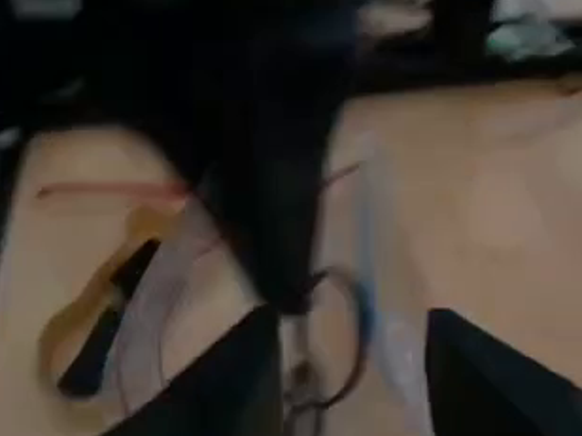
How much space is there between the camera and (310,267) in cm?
17.0

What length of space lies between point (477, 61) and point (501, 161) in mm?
119

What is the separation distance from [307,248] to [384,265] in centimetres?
20.0

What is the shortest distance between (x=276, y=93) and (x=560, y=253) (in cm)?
27.8

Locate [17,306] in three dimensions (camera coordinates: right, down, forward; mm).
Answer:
(-153, 50, 342)

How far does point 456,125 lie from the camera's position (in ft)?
1.55

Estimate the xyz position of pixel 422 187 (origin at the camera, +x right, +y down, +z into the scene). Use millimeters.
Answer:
(89, -20, 416)

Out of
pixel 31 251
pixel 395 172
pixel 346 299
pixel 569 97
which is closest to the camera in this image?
pixel 346 299

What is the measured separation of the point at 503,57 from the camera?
51.6cm

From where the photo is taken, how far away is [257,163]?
15.1 centimetres

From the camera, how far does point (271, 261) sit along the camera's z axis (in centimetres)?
16.2

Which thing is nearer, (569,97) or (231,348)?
(231,348)

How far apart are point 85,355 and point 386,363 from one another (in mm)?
148

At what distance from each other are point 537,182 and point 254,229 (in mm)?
314

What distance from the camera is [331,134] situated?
16.8 centimetres

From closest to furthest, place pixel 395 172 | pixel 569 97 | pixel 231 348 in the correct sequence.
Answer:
pixel 231 348 < pixel 395 172 < pixel 569 97

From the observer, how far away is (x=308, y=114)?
0.16 metres

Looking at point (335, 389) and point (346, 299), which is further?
point (346, 299)

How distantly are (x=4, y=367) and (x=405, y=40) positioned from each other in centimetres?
40.6

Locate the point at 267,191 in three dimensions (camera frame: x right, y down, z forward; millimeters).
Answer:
(-6, -7, 154)

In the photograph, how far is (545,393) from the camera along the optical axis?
2.78 inches

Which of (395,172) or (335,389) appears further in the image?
(395,172)

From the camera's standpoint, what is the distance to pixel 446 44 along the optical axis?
51.4 centimetres
